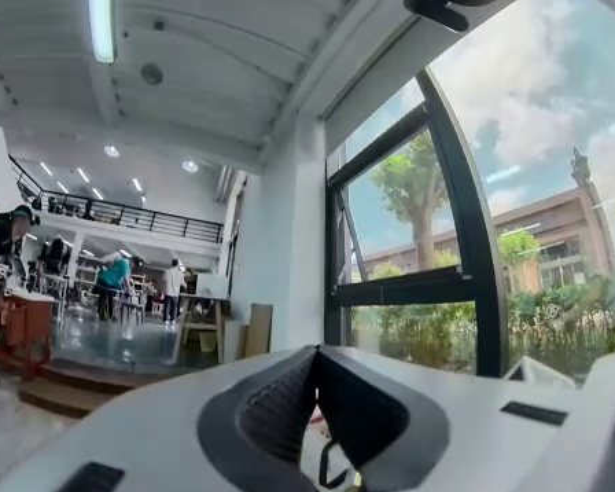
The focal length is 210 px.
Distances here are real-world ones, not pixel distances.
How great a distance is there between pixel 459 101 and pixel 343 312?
4.347 feet

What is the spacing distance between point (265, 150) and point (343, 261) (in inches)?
67.04

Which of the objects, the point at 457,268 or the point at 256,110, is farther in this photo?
the point at 256,110

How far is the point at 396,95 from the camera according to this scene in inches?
40.75

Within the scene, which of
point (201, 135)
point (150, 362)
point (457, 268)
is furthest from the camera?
point (201, 135)

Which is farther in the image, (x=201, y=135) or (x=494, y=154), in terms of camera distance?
(x=201, y=135)

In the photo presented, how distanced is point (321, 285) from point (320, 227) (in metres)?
0.393

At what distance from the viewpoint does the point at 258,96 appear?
1.759 m

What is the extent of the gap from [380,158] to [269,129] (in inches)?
63.26

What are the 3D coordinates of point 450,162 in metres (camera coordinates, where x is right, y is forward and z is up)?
(0.554, 0.670, 0.322)

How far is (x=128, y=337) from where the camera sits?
2383 mm

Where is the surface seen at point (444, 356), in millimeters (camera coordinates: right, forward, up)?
(566, 707, -463)

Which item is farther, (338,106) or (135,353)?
(135,353)

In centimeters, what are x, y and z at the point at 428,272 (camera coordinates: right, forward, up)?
(47.7, 73.8, -10.6)

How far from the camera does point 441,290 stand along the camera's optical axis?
68.2 centimetres

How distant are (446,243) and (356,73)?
53.19 inches

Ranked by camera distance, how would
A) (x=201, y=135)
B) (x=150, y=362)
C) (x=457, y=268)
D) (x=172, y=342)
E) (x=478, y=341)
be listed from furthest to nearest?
1. (x=172, y=342)
2. (x=201, y=135)
3. (x=150, y=362)
4. (x=457, y=268)
5. (x=478, y=341)

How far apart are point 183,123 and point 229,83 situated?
0.841 meters

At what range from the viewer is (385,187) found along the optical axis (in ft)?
3.784

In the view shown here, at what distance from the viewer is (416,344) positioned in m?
0.849

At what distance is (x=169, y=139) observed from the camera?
198.3 cm

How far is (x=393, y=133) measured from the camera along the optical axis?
101.1cm

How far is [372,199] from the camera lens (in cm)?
124.5
